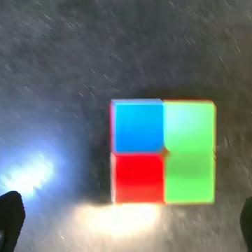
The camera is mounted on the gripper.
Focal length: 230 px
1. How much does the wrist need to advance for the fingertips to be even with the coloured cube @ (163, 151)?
0.7 in.
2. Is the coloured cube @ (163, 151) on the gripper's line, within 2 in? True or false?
True.
